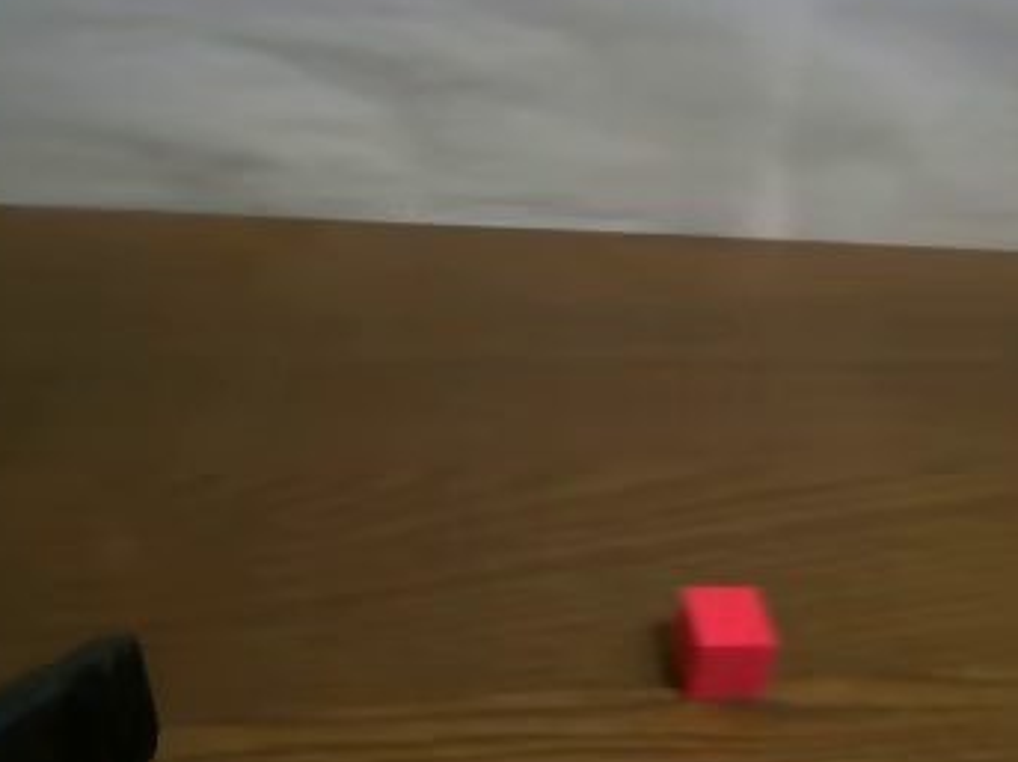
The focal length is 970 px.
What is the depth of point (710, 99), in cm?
62.9
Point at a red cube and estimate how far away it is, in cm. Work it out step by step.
Location: (725, 630)
Opposite edges: (727, 588), (727, 698)
Size in the image = 698 - 588 = 110 px
Real size: about 3.6 cm
Distance = focal length * real size / size in the image = 970 * 3.6 / 110 = 31.7 cm
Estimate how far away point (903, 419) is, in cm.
49.7
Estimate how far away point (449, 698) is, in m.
0.311
